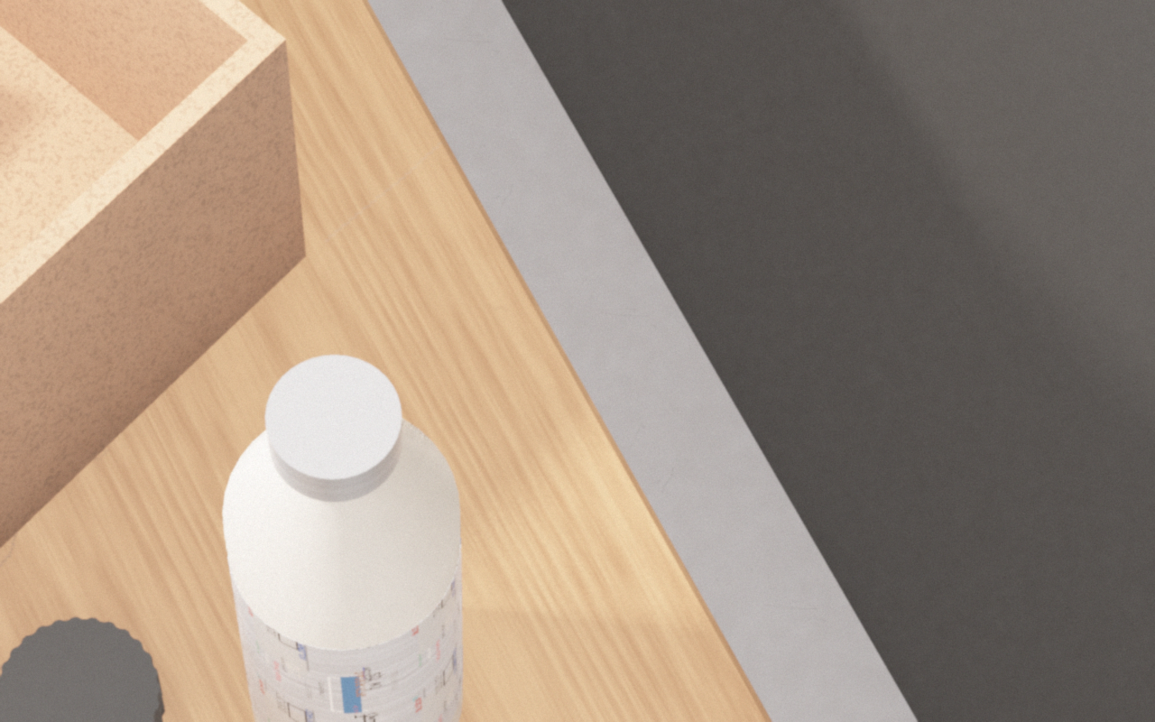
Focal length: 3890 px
How far does pixel (73, 177) lie from the point of view of this shot?
[A] 1.08 m
[B] 1.63 m
[C] 0.71 m
[D] 2.45 m
[A]
Estimate depth: the bottle at (346, 555).
[A] 0.50 m
[B] 0.88 m
[B]
Which is nearer in depth, pixel (27, 165) or pixel (957, 167)?
[A] pixel (27, 165)
[B] pixel (957, 167)
[A]
Pixel (226, 586) or pixel (278, 505): which one is farther away from the camera?
[A] pixel (226, 586)
[B] pixel (278, 505)
[A]
Please determine how far apart pixel (166, 385) and the bottle at (346, 555) are.
[A] 0.19 m
[B] 0.11 m
[A]
pixel (166, 385) vs pixel (943, 67), which is further away
[A] pixel (943, 67)
[B] pixel (166, 385)
[A]
